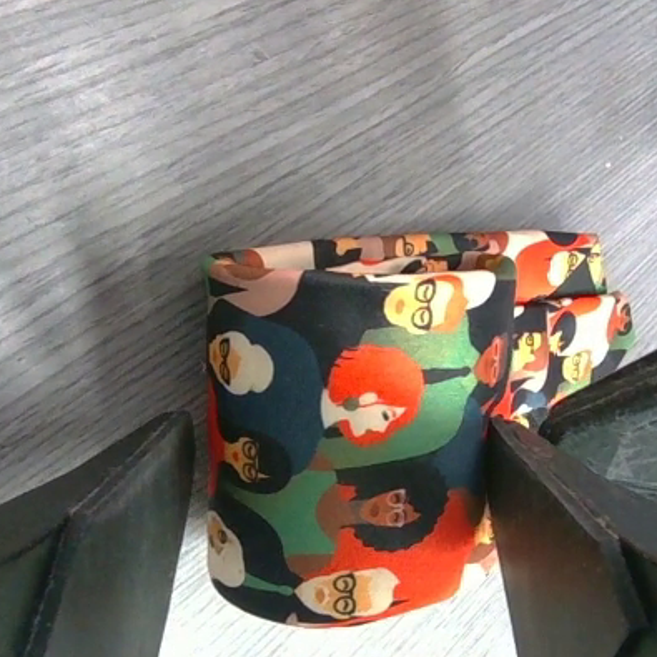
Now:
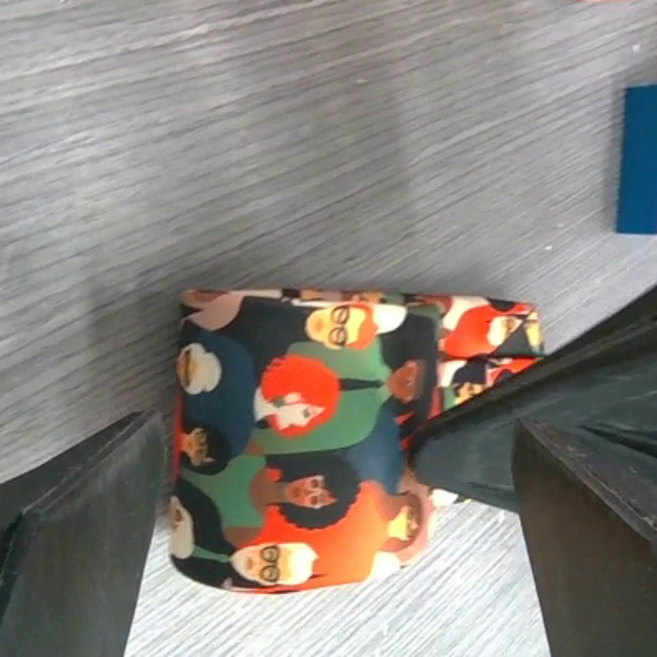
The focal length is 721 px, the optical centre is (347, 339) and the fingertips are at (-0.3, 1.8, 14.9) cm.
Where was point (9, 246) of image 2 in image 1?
out of view
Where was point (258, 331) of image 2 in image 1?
[321, 317]
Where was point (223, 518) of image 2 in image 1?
[285, 544]
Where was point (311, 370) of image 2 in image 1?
[391, 362]
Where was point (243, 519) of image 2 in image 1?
[310, 546]
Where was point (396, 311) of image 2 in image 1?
[485, 279]
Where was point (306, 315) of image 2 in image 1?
[384, 294]
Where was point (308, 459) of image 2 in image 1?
[388, 471]
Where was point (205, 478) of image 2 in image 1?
[259, 497]
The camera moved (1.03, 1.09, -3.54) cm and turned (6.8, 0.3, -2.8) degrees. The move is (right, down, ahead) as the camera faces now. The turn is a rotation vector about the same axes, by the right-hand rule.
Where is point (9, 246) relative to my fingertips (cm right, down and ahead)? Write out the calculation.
In image 1: out of view, so can't triangulate
Estimated depth ≈ 15.8 cm
Right of the camera = (x − centre x) × depth / focal length = (9 − 347) × 15.8 / 721 = -7.4 cm
Down from the camera = (y − centre y) × depth / focal length = (246 − 339) × 15.8 / 721 = -2.0 cm
Offset = (right, down, depth) − fingertips = (-7.4, -2.0, 15.8) − (-0.3, 1.8, 14.9) = (-7.1, -3.8, 0.9) cm
Would closing now pinch that exact spot? no
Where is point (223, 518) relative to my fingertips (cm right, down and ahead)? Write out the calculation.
In image 1: (285, 544)
Lens distortion: small
Corrected for the turn = (285, 544) rotated by (-6.8, -0.3, 2.8) degrees = (266, 637)
Parallax in y = 637 − 518 = 119 px
Pixels from centre = 637 − 339 = 298 px
Depth = (focal length × move down − pixels from centre × move ahead) / parallax = (721 × 1.09 − 298 × (-3.54)) / 119 = (785.89 − (-1054.92)) / 119 = 1840.81 / 119 = 15.5 cm
Right of the camera = (x − centre x) × depth / focal length = (223 − 347) × 15.5 / 721 = -2.7 cm
Down from the camera = (y − centre y) × depth / focal length = (518 − 339) × 15.5 / 721 = 3.8 cm
Offset = (right, down, depth) − fingertips = (-2.7, 3.8, 15.5) − (-0.3, 1.8, 14.9) = (-2.4, 2.0, 0.6) cm
Would closing now pinch that exact spot? maybe
